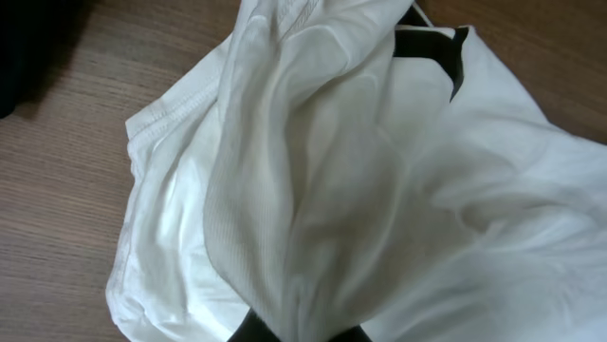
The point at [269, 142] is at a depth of 183 millimeters.
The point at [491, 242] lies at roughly 262 millimeters from the camera.
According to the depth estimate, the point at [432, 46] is 213 millimeters from the camera.
